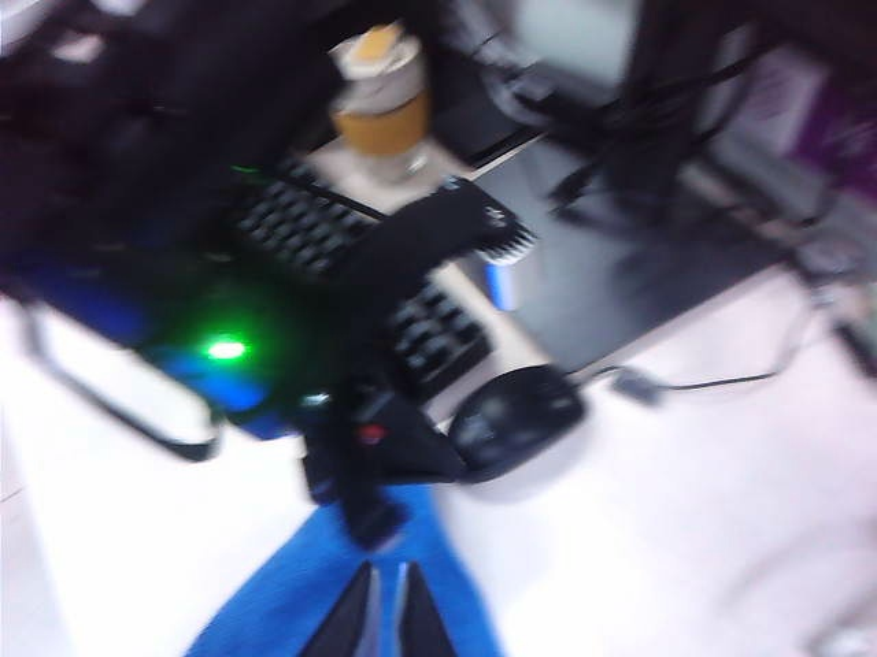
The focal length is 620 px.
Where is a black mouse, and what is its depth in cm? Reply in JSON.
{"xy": [522, 409], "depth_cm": 42.9}
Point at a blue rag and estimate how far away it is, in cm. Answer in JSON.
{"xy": [276, 612], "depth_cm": 36.8}
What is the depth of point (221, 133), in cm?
17.3
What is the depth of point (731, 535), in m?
0.396
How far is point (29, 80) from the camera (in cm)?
15.0
